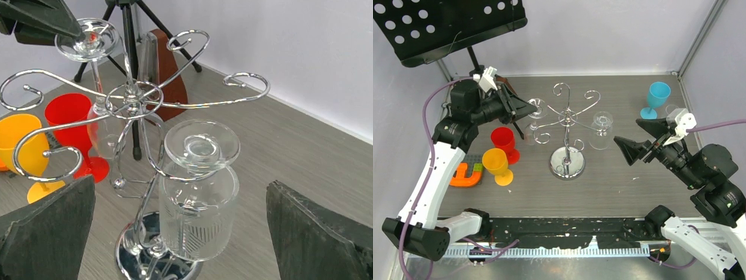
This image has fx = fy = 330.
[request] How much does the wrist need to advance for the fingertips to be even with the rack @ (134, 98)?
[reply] 0.149 meters
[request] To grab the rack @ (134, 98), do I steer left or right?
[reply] left
